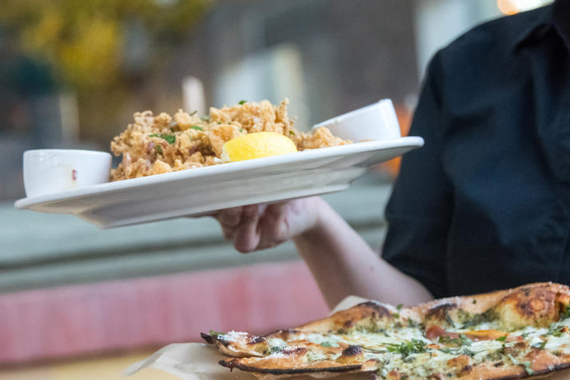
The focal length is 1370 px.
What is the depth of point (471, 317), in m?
1.13
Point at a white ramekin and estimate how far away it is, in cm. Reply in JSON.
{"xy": [64, 170], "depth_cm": 108.4}
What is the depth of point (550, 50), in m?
1.27
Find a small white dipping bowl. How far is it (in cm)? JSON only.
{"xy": [366, 123], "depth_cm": 117.9}
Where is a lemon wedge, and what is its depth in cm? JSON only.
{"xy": [257, 146], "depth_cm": 108.2}
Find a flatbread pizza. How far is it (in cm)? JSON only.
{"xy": [490, 333], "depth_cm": 105.5}
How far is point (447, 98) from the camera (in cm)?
132.3
